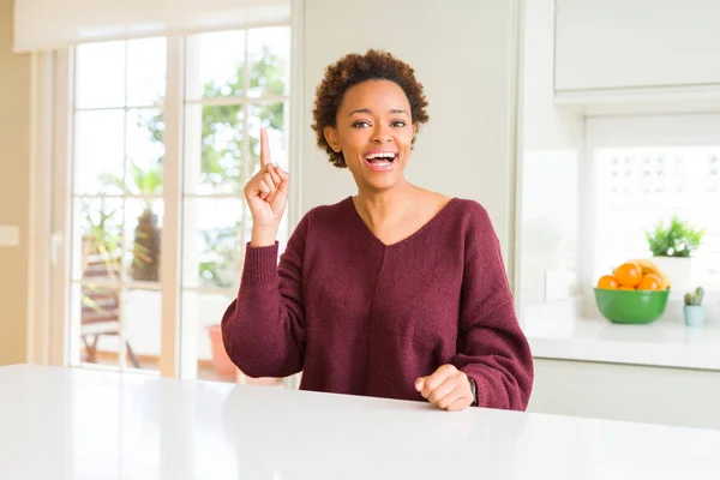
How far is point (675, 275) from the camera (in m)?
2.816
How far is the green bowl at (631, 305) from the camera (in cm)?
265.0
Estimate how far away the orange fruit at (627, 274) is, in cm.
267.8
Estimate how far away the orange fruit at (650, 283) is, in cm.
267.0
